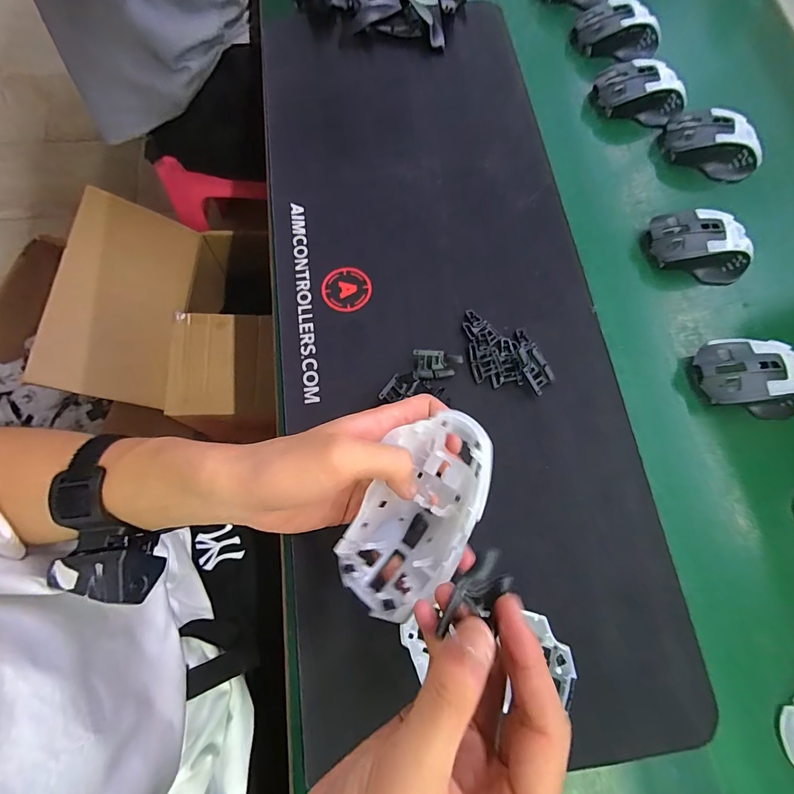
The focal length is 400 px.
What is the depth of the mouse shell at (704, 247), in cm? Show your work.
Edges: (642, 247), (753, 247)
True size ≈ 11.5 cm
Apparent size = 753 - 642 = 111 px
Distance from the camera = focal length × true size / apparent size = 400 × 11.5 / 111 = 41.4 cm
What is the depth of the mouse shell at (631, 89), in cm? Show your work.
Edges: (587, 94), (686, 94)
True size ≈ 11.8 cm
Apparent size = 686 - 587 = 99 px
Distance from the camera = focal length × true size / apparent size = 400 × 11.8 / 99 = 47.7 cm
